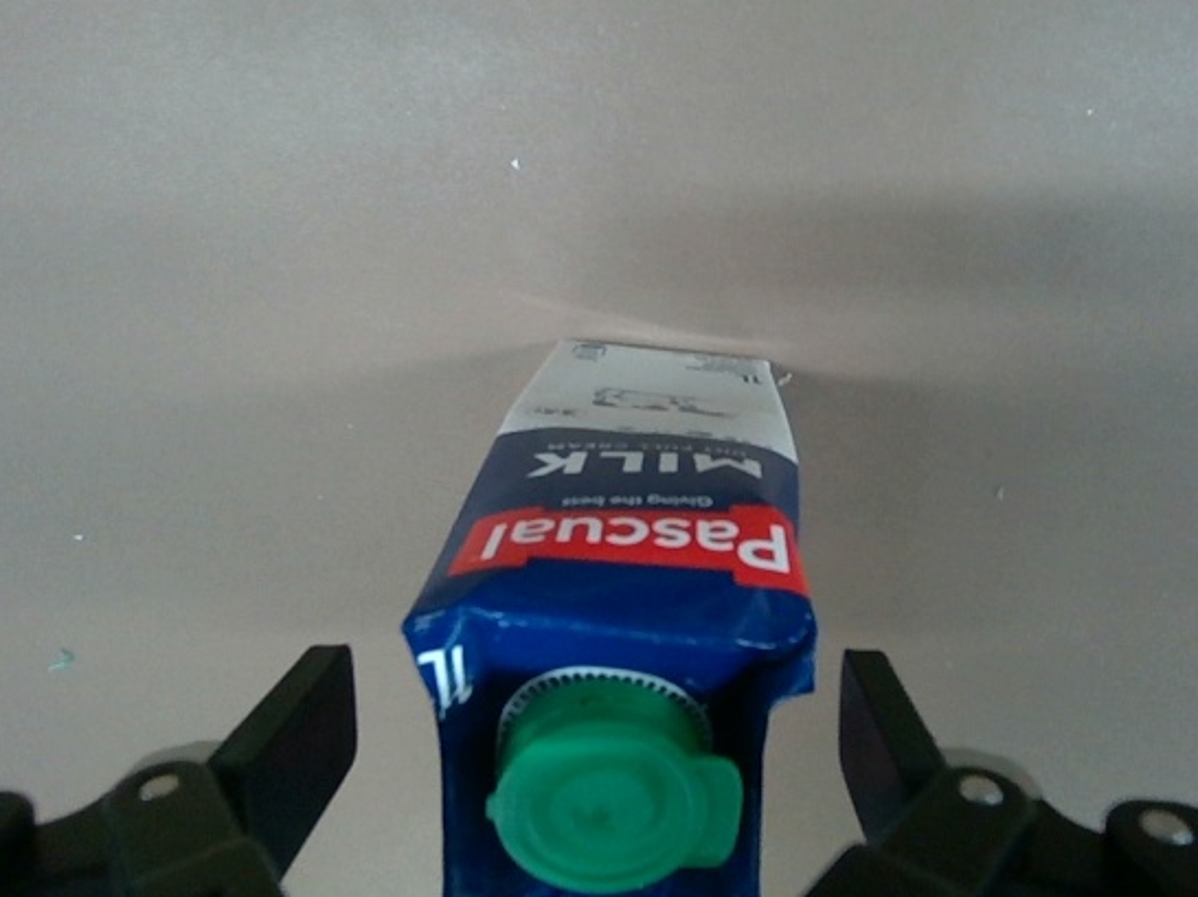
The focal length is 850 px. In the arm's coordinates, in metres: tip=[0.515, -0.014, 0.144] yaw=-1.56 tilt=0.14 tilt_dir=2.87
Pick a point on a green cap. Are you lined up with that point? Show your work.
Green cap: pixel (611, 799)
Where the gripper would land: (596, 701)
Error right in the picture ≈ 0.007 m
Error up in the picture ≈ 0.015 m (measured in the arm's xy plane; from this camera angle, the point appears below the landing spot)
Picture right, in the arm's axes = (cos(yaw), sin(yaw)) = (cos(-1.56), sin(-1.56)) = (0.011, -1.000)
Picture up, in the arm's axes = (-sin(yaw), cos(yaw)) = (1.000, 0.011)
Move = error right × picture right + error up × picture up = 0.007 × (0.011, -1.000) + 0.015 × (1.000, 0.011) = (0.015, -0.007) m
New position = tip + move = (0.515, -0.014) + (0.015, -0.007) = (0.530, -0.021) m
Length of the move = √(0.015² + (-0.007)²) = 0.017 m
Lined up (within 0.02 m)? 0.017 < 0.02, so yes
